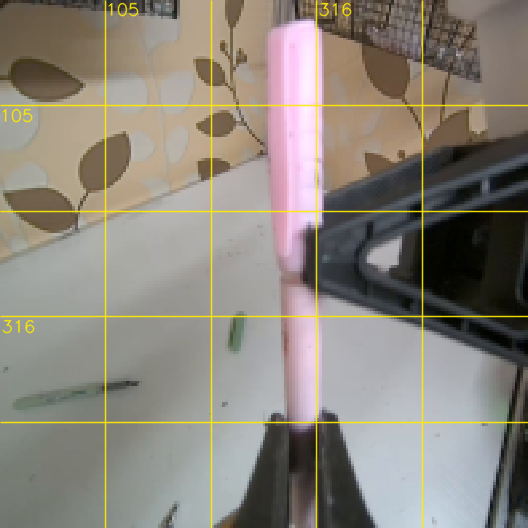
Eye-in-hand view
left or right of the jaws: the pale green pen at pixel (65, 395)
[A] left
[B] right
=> [A] left
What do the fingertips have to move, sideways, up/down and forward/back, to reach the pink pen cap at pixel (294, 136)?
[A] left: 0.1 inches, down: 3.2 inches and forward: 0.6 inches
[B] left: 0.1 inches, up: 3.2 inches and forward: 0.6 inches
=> [B] left: 0.1 inches, up: 3.2 inches and forward: 0.6 inches
